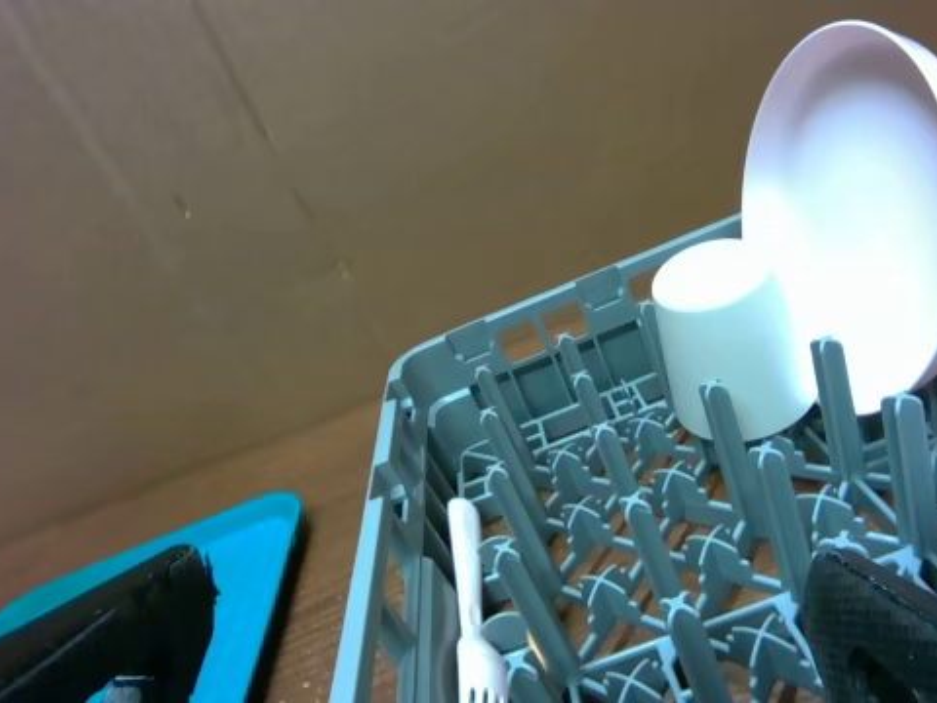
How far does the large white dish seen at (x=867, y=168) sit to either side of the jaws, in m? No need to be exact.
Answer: I'd say 0.17 meters to the right.
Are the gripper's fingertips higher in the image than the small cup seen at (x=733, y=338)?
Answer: No.
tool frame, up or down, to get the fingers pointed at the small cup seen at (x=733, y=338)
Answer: The gripper should go down.
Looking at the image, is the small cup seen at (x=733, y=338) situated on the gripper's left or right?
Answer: Right, no doubt.
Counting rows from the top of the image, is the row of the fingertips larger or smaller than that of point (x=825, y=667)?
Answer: The row number is smaller for the fingertips.
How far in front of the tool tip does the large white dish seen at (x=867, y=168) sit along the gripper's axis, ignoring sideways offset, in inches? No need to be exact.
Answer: 9 inches forward.
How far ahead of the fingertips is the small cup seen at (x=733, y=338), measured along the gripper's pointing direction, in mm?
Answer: 199 millimeters forward.
